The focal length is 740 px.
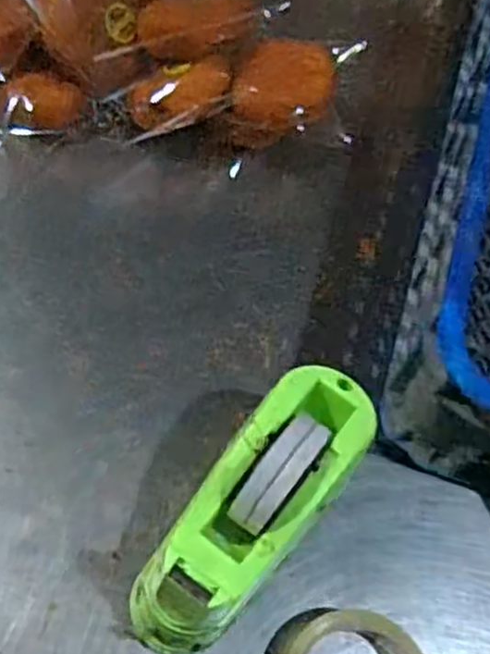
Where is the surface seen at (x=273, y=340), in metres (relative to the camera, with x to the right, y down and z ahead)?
(0.023, 0.012, 0.619)

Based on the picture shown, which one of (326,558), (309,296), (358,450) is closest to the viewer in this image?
(358,450)

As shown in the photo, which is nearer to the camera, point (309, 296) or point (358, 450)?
point (358, 450)

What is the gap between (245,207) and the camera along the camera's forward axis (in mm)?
670

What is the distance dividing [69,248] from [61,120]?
11.7 cm

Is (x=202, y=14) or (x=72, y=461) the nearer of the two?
(x=72, y=461)

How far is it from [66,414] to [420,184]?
36.5 cm

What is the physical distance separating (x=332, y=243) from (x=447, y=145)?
0.134 meters

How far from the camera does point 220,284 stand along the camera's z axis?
0.639m

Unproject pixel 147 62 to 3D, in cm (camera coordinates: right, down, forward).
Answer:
(-8.6, -23.1, 65.3)

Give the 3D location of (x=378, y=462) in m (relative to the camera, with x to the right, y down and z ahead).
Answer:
(0.102, 0.105, 0.575)

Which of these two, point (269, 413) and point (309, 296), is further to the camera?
point (309, 296)

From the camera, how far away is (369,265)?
0.660 m

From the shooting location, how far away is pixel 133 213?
670 millimetres

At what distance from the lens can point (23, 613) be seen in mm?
489

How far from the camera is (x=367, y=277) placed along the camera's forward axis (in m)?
0.655

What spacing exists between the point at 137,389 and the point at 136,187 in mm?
197

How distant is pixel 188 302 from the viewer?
0.629 meters

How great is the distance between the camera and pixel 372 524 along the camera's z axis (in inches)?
21.82

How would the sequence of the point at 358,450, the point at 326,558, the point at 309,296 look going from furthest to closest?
the point at 309,296 → the point at 326,558 → the point at 358,450

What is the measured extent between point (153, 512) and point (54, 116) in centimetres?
36.4

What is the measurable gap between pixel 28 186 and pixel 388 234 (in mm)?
326

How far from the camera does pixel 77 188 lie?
0.666 metres
